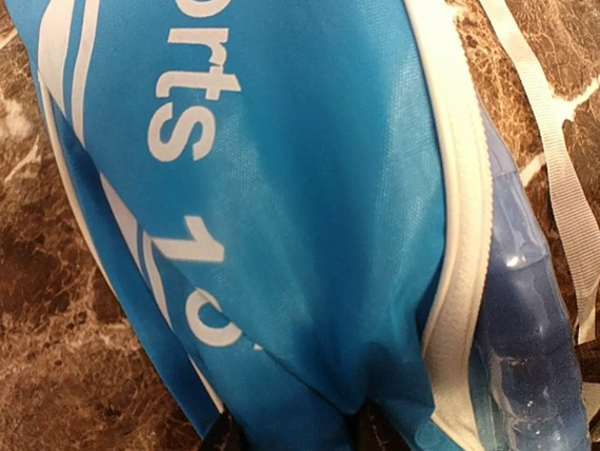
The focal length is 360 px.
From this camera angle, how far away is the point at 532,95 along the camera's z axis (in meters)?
0.123

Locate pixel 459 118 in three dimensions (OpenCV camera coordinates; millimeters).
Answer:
(29, -19, 59)

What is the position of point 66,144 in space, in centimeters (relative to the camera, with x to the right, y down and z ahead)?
(-6.0, -2.1, 7.8)

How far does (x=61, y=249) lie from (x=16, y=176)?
1.13 inches

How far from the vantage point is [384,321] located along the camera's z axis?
68 millimetres

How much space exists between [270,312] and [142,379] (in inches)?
2.09

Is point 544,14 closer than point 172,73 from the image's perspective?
No

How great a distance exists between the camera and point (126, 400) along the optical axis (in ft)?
0.298

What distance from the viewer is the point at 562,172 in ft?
0.408

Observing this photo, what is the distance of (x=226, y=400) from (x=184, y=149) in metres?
0.055

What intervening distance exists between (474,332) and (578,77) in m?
0.150

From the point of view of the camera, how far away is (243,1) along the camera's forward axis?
0.205ft

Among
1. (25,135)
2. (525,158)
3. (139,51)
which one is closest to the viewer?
(139,51)

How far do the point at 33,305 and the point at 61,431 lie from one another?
4.3 cm

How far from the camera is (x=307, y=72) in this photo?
6.1 centimetres

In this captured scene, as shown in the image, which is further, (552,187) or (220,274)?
(552,187)

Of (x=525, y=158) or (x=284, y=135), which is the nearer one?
(x=284, y=135)

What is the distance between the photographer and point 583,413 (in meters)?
0.070

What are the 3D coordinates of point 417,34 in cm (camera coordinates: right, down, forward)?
(2.1, -3.4, 5.6)

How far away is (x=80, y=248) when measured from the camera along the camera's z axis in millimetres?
91

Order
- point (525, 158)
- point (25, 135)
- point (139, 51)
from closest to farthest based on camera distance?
point (139, 51) → point (25, 135) → point (525, 158)

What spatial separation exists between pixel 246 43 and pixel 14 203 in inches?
3.38

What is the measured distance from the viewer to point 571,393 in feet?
0.225
